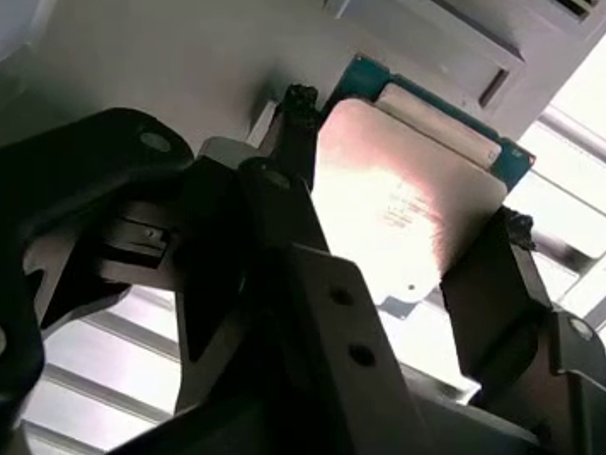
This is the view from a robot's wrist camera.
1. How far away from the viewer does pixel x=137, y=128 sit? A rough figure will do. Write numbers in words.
eleven centimetres
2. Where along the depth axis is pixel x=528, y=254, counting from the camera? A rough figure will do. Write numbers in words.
fourteen centimetres
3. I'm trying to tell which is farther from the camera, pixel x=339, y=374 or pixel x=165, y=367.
pixel x=165, y=367
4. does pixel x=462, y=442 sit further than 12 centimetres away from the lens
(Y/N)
N
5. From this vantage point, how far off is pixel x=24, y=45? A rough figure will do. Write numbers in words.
twenty-one centimetres
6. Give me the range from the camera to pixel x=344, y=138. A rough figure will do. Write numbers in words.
fourteen centimetres
